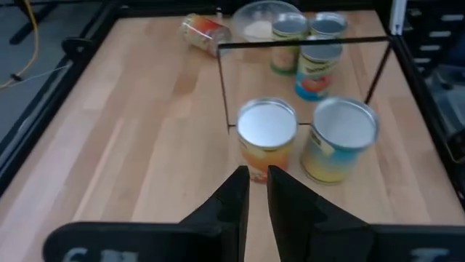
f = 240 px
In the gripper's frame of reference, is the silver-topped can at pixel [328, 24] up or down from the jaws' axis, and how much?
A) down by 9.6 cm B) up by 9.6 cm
B
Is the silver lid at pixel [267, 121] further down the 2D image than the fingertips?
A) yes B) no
B
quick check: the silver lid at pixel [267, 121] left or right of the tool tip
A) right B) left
A
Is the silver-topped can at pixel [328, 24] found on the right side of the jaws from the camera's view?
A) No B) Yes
B
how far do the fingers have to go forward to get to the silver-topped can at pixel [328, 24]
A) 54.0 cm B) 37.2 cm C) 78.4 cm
B
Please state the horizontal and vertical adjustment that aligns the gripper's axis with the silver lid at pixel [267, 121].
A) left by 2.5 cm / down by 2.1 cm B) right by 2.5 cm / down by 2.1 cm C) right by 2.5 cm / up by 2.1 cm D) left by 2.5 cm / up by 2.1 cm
B
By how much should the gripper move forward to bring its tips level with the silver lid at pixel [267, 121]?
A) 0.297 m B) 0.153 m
B
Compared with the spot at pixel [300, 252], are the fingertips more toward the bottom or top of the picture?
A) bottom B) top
B
